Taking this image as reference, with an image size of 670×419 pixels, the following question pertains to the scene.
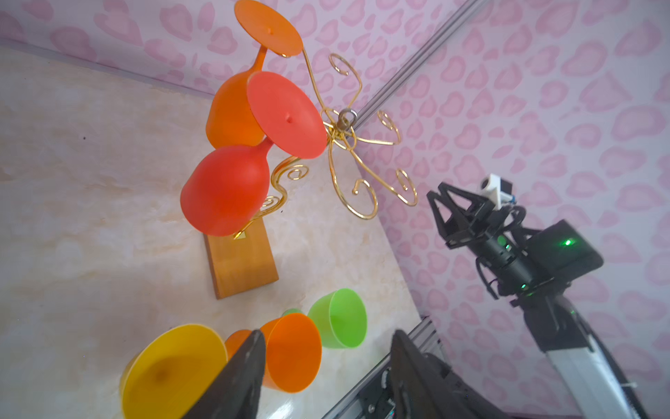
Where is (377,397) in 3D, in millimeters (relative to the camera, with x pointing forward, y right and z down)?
(532, 94, 395)

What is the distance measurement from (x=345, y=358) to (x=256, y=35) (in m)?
0.573

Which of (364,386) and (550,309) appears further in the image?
(364,386)

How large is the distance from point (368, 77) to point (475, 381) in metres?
0.965

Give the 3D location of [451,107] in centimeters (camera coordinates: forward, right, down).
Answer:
(75.3, 36.4, -29.9)

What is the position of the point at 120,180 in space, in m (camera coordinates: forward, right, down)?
(0.383, -0.364, -0.047)

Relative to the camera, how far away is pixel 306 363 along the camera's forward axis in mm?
315

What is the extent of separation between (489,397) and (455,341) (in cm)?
15.3

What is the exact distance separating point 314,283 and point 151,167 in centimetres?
40.0

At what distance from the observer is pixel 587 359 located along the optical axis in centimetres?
32.4

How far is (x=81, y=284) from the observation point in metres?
0.306

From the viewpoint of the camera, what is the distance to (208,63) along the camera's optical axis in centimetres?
54.3

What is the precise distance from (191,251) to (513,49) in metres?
0.901

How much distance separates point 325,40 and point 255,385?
71.3 cm

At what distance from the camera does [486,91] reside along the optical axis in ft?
2.262

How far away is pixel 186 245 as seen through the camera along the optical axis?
0.410 metres

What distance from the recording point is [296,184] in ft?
2.152

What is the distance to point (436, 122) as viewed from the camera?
2.576 ft

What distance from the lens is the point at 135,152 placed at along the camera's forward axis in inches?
16.39

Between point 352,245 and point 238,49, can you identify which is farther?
point 352,245

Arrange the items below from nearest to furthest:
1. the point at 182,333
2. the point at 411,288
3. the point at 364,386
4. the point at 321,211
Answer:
1. the point at 182,333
2. the point at 364,386
3. the point at 321,211
4. the point at 411,288

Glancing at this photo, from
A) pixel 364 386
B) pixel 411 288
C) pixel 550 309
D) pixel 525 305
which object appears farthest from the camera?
pixel 411 288
